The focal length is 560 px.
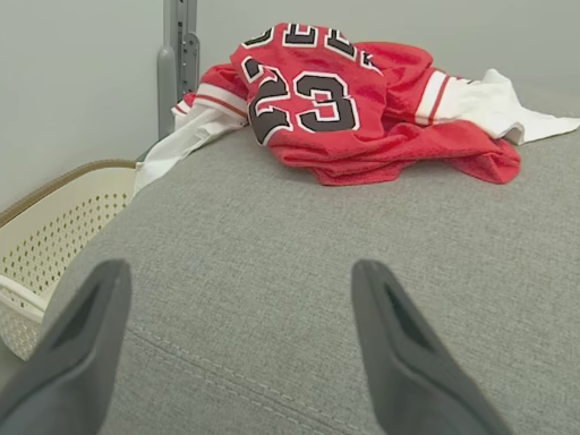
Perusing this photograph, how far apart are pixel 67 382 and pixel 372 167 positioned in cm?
32.2

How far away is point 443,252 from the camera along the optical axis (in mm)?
328

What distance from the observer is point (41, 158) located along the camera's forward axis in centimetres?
68.6

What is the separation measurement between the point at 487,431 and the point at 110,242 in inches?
11.87

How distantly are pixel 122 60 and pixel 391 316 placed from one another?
82.2 cm

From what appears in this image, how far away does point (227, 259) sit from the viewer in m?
0.314

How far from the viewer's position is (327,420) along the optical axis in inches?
10.16

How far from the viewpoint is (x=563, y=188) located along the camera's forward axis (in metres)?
0.396

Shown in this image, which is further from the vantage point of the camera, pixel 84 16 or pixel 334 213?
pixel 84 16

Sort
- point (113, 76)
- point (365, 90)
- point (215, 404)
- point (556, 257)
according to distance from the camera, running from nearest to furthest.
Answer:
point (215, 404) < point (556, 257) < point (365, 90) < point (113, 76)

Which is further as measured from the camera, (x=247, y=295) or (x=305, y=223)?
(x=305, y=223)

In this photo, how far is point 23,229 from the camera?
0.660m

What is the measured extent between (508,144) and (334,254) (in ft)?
0.568

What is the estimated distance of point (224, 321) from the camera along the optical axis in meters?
0.286

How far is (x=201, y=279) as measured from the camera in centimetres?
30.4

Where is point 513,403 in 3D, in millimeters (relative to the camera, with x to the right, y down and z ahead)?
(101, 85, 260)

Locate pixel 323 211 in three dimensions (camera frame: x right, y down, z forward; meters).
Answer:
(0.020, -0.004, 0.353)

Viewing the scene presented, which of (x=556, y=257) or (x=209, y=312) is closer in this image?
(x=209, y=312)

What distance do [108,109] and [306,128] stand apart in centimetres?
51.9

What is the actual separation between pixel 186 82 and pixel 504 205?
829mm

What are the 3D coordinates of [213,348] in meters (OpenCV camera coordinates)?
(-0.039, 0.067, 0.278)

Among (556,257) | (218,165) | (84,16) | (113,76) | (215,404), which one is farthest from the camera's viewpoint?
(113,76)

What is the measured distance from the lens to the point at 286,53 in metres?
0.438
